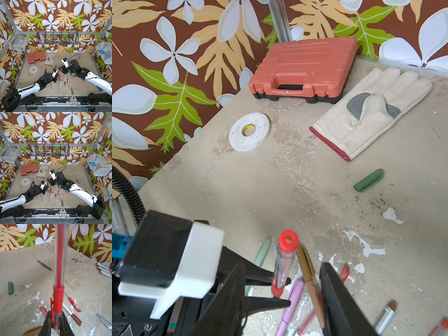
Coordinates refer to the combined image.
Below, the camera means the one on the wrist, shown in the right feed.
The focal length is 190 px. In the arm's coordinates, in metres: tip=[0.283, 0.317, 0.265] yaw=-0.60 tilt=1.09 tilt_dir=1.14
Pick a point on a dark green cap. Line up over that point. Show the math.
Dark green cap: pixel (368, 180)
Going straight down, the gripper lands at: (330, 297)
Error right in the image ≈ 0.094 m
Error up in the image ≈ 0.169 m
Image right, in the arm's axes = (cos(yaw), sin(yaw)) = (cos(-0.60), sin(-0.60)) = (0.825, -0.565)
Image up, in the arm's axes = (-sin(yaw), cos(yaw)) = (0.565, 0.825)
Move = error right * image right + error up * image up = 0.094 * (0.825, -0.565) + 0.169 * (0.565, 0.825) = (0.173, 0.086) m
New position = tip + move = (0.283, 0.317) + (0.173, 0.086) = (0.456, 0.403) m
Distance to move = sqrt(0.173^2 + 0.086^2) = 0.193 m
Lined up to begin with (within 0.02 m)? 0.193 >= 0.02, so no
